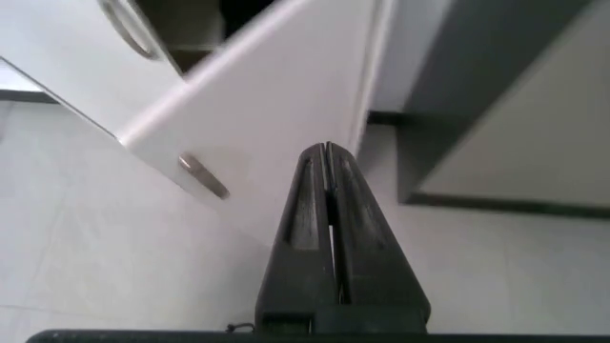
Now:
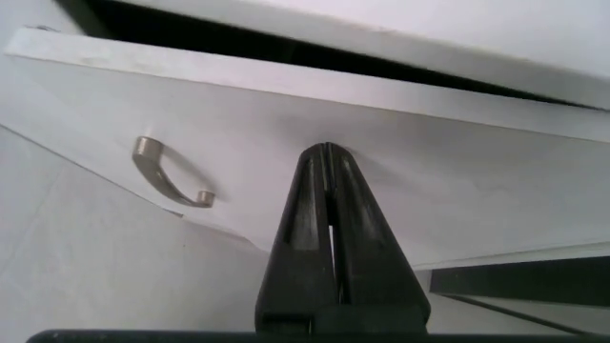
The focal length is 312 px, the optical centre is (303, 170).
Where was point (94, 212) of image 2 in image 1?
[109, 195]
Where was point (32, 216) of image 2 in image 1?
[58, 207]
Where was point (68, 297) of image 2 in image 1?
[99, 264]
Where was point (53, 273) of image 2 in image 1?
[84, 248]
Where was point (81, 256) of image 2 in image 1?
[104, 230]
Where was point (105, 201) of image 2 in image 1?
[116, 184]
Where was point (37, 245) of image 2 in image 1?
[66, 228]
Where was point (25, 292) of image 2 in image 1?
[63, 266]
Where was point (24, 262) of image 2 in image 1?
[58, 243]
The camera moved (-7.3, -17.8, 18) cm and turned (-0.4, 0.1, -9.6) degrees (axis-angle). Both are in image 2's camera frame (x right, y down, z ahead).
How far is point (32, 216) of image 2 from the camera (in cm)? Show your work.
Match in image 1: (58, 207)
Lens distortion: small
With the camera's turn undone = (58, 207) rotated by (0.4, -0.1, 9.6) degrees = (55, 163)
Disparity in y = 163 - 216 = -53 px
Pixels from centre = 163 - 170 = -7 px
Depth = (focal length · move down - pixels from centre · move ahead) / disparity = (312 · (-17.8) - (-7) · 18) / (-53) = (-5553.6 - (-126)) / (-53) = -5427.6 / (-53) = 102.4 cm
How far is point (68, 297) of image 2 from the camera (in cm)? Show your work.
Match in image 1: (99, 264)
Lens distortion: small
With the camera's turn undone = (99, 264) rotated by (0.4, -0.1, 9.6) degrees = (86, 226)
Disparity in y = 226 - 297 = -71 px
Pixels from centre = 226 - 170 = 56 px
Depth = (focal length · move down - pixels from centre · move ahead) / disparity = (312 · (-17.8) - 56 · 18) / (-71) = (-5553.6 - 1008) / (-71) = -6561.6 / (-71) = 92.4 cm
